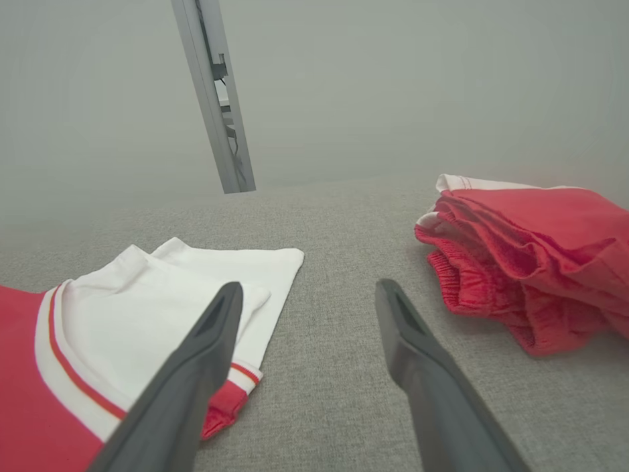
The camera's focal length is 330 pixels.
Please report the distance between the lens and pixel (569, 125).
That's 671mm.
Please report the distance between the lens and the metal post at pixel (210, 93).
That's 615mm.
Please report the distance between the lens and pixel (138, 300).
That's 212mm.
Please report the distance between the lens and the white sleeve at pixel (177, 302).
That's 213mm.
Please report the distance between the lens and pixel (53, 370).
That's 146mm.
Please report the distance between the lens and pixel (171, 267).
That's 240mm.
